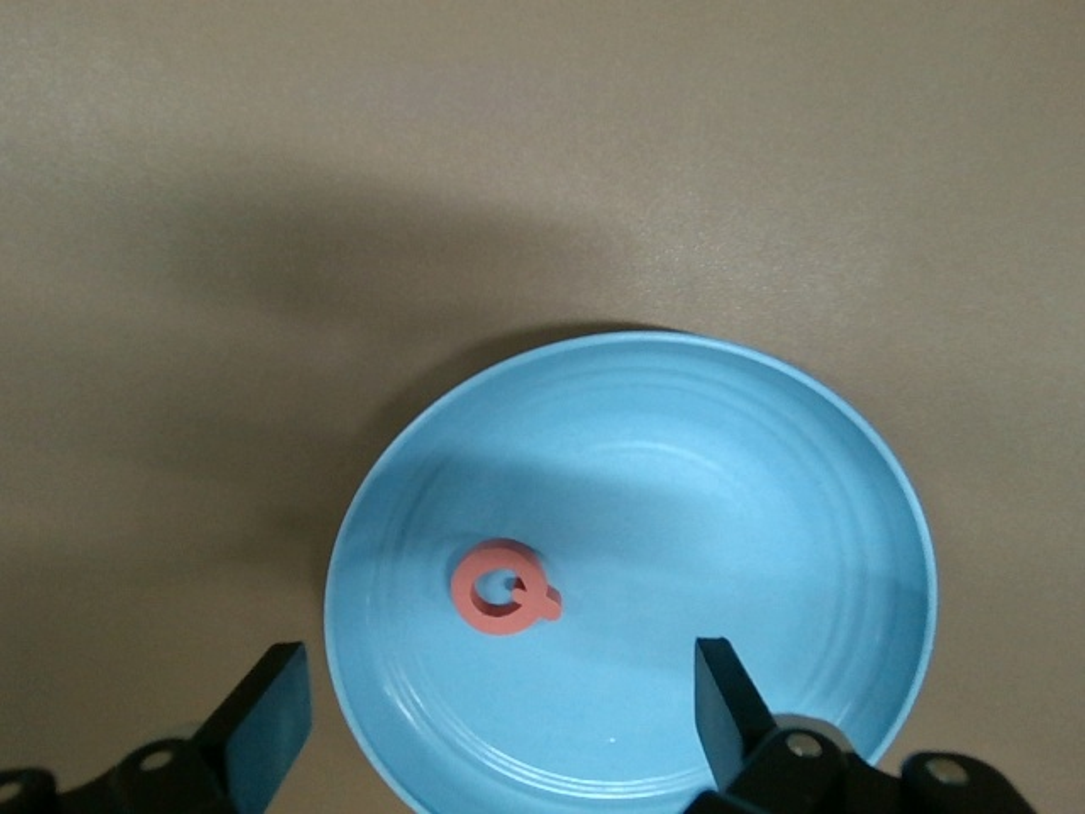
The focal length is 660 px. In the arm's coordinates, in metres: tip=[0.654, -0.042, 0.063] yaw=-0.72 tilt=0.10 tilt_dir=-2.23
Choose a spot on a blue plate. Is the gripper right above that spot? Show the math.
Blue plate: at (712, 511)
Where the gripper would land: (510, 552)
Offset right in the image ≈ 0.068 m
Offset up in the image ≈ 0.010 m
Image right, in the arm's axes = (cos(yaw), sin(yaw)) = (cos(-0.72), sin(-0.72)) = (0.752, -0.659)
Image up, in the arm's axes = (-sin(yaw), cos(yaw)) = (0.659, 0.752)
Move = offset right × image right + offset up × image up = 0.068 × (0.752, -0.659) + 0.010 × (0.659, 0.752) = (0.058, -0.037) m
New position = tip + move = (0.654, -0.042) + (0.058, -0.037) = (0.712, -0.079) m
Length of the move = √(0.058² + (-0.037)²) = 0.069 m
Lined up (within 0.02 m)? 0.069 ≥ 0.02, so no
